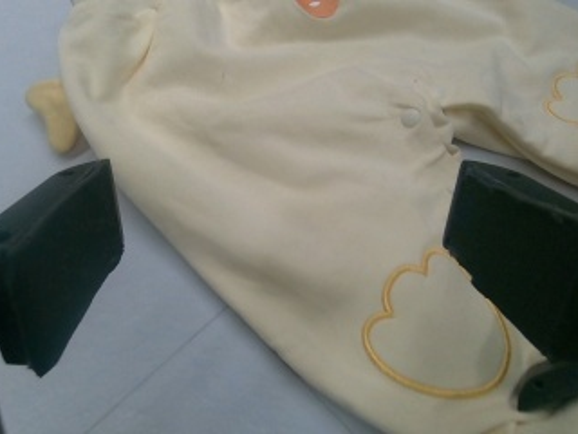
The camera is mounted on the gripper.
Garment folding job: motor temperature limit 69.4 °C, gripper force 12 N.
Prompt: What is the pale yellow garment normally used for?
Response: It is worn as clothing, most likely by a baby or small child.

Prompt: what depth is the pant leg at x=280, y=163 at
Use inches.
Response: 7.8in.

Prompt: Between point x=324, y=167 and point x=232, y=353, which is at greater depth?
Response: Point x=324, y=167.

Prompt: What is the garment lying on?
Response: A pale, flat surface

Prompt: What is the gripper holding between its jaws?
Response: Nothing, the jaws are open

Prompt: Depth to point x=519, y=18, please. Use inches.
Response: 12.1in.

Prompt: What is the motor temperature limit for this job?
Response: 69.4 °C

